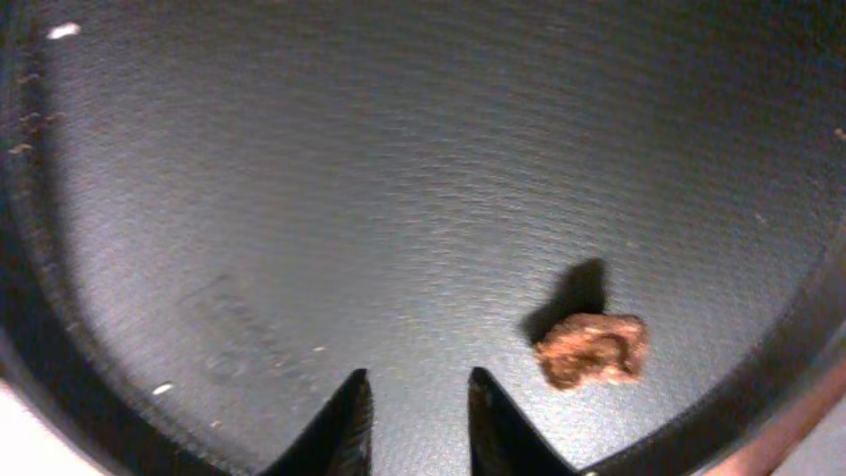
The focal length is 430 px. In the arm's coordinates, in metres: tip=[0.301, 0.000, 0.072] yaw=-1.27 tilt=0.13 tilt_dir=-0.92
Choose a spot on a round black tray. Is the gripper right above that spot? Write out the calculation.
Round black tray: pixel (332, 173)
Spot straight below the gripper: (398, 242)
Offset right in the picture ≈ -0.024 m
Offset up in the picture ≈ 0.028 m
Picture right, in the arm's axes = (cos(yaw), sin(yaw)) = (cos(-1.27), sin(-1.27)) = (0.296, -0.955)
Picture up, in the arm's axes = (-sin(yaw), cos(yaw)) = (0.955, 0.296)
Move = offset right · picture right + offset up · picture up = -0.024 · (0.296, -0.955) + 0.028 · (0.955, 0.296) = (0.020, 0.031) m
Goal = tip + move = (0.301, 0.000) + (0.020, 0.031) = (0.321, 0.031) m
Distance to move = √(0.020² + 0.031²) = 0.037 m
Lined up (within 0.02 m)? 0.037 ≥ 0.02, so no
